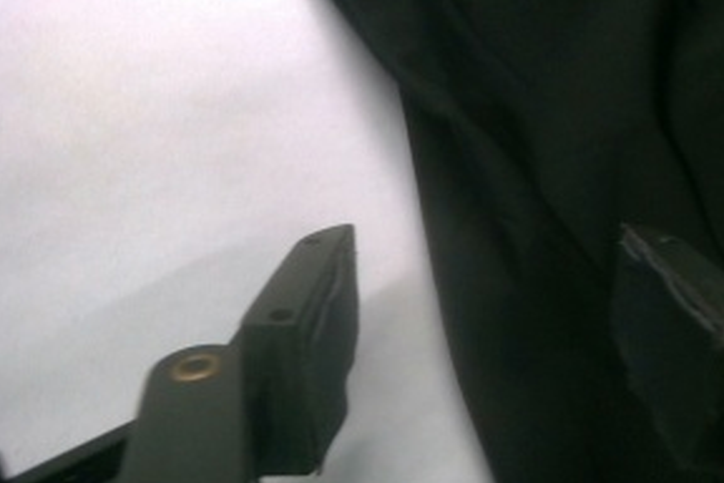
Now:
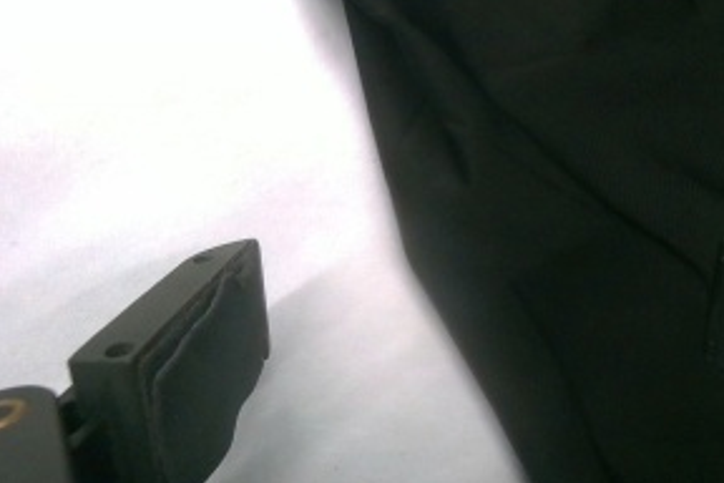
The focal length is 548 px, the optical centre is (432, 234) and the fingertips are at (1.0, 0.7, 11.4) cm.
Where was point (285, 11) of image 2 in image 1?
[341, 98]
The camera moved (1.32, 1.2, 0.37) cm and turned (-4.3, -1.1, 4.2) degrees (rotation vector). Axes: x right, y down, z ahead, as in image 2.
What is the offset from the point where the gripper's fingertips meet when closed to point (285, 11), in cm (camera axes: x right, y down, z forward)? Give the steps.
Match in image 1: (341, 98)
Lens distortion: small
Corrected for the turn = (341, 98) rotated by (4.3, 1.1, -4.2) degrees = (339, 61)
Shift in x = 339 - 285 = 54 px
Pixels from centre = 339 - 432 = -93 px
Depth = (focal length * move right - pixels from centre * move ahead) / shift = (548 * 1.32 - (-93) * 0.37) / 54 = (723.36 - (-34.41)) / 54 = 757.77 / 54 = 14.0 cm
Right of the camera = (x - centre x) * depth / focal length = (285 - 432) * 14.0 / 548 = -3.8 cm
Down from the camera = (y - centre y) * depth / focal length = (11 - 234) * 14.0 / 548 = -5.7 cm
Offset = (right, down, depth) - fingertips = (-3.8, -5.7, 14.0) - (1.0, 0.7, 11.4) = (-4.8, -6.4, 2.6) cm
Between the fingers? no
